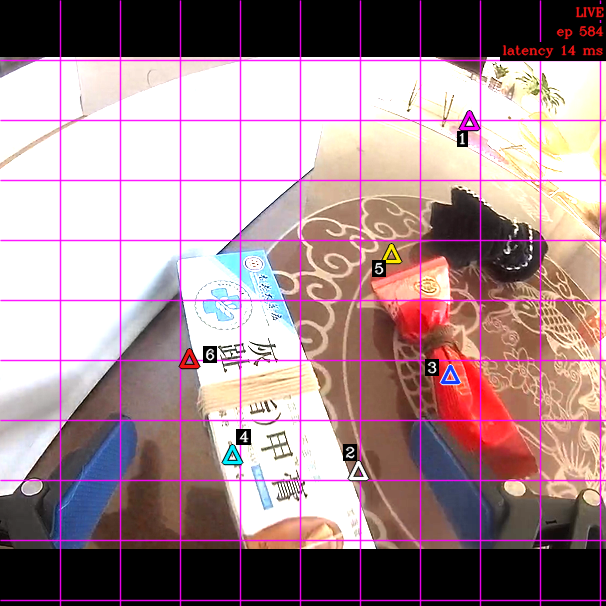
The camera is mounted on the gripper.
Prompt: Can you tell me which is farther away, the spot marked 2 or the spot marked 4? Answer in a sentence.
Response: Seen from the camera, of the spot marked 2 and the spot marked 4 the further one is the spot marked 2.

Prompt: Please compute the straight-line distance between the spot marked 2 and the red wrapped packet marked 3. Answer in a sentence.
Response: The estimated distance from the red wrapped packet marked 3 to the spot marked 2 is 5.4 cm.

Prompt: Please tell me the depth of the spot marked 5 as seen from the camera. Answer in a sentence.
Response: Measured from the camera, the spot marked 5 is 19.7 cm away.

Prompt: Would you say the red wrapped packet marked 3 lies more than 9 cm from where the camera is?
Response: Yes

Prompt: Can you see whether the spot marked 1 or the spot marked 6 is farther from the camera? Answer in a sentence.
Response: Of the spot marked 1 and the spot marked 6, the more remote from the camera is the spot marked 1.

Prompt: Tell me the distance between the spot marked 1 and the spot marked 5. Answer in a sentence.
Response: Taking depth into account, the spot marked 1 and the spot marked 5 are 256.4 cm apart.

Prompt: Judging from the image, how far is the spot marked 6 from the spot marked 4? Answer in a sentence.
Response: In the real scene, the spot marked 6 and the spot marked 4 are separated by 5.7 cm, point to point.

